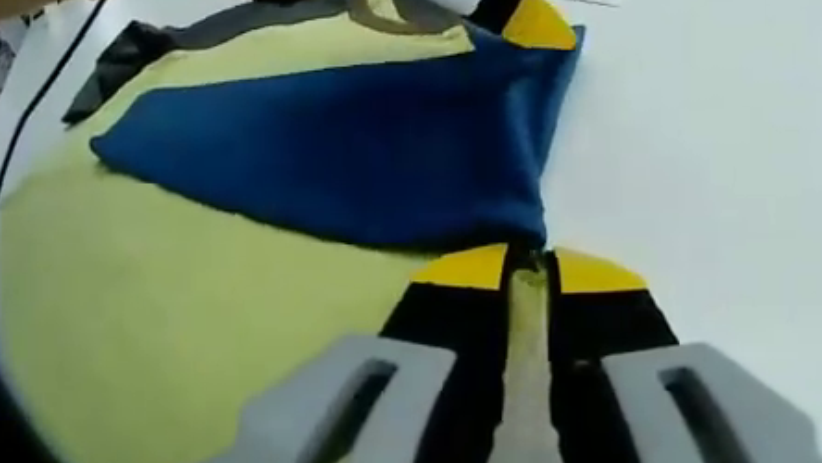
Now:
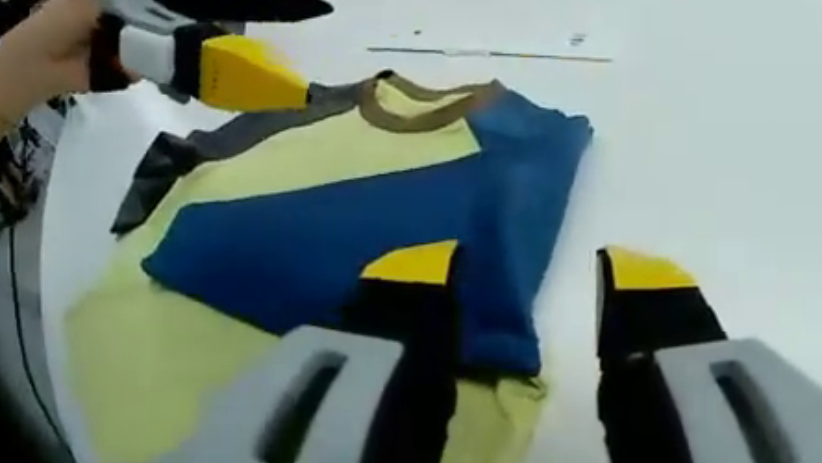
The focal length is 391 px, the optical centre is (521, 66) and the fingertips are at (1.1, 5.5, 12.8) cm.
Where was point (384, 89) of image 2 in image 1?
out of view
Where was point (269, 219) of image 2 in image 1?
[238, 104]
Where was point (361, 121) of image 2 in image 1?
[351, 23]
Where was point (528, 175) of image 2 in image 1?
[529, 78]
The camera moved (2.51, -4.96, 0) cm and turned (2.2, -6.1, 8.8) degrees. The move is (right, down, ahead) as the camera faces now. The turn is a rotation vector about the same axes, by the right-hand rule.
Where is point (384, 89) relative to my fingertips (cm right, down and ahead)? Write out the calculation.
Same point in image 1: out of view, so can't triangulate
Depth ~ 33.9 cm
Right of the camera ~ -12.5 cm
Down from the camera ~ 2.1 cm
Offset = (right, down, depth) - fingertips = (-12.5, 2.1, 33.9) - (1.1, 5.5, 12.8) = (-13.6, -3.4, 21.1) cm
If I closed now, would that point be between the fingertips? no
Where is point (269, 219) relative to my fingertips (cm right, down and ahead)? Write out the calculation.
Same point in image 1: (238, 104)
Lens distortion: too large to triangulate
Depth ~ 20.9 cm
Right of the camera ~ -17.0 cm
Down from the camera ~ 10.3 cm
Offset = (right, down, depth) - fingertips = (-17.0, 10.3, 20.9) - (1.1, 5.5, 12.8) = (-18.1, 4.8, 8.1) cm
If I closed now, would that point be between the fingertips? no
